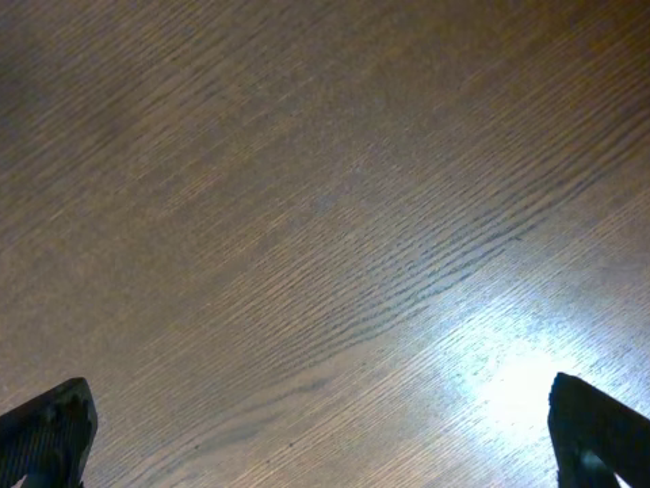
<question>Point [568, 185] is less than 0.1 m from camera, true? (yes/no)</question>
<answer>no</answer>
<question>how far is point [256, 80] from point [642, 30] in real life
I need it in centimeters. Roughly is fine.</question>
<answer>Roughly 23 cm in a straight line.</answer>
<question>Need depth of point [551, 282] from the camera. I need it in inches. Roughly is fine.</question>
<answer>The depth is 11 in.</answer>
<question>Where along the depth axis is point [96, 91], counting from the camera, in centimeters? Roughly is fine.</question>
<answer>23 cm.</answer>
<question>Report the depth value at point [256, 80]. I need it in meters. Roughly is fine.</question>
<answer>Looks like 0.24 m.</answer>
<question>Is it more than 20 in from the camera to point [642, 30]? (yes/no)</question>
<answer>no</answer>
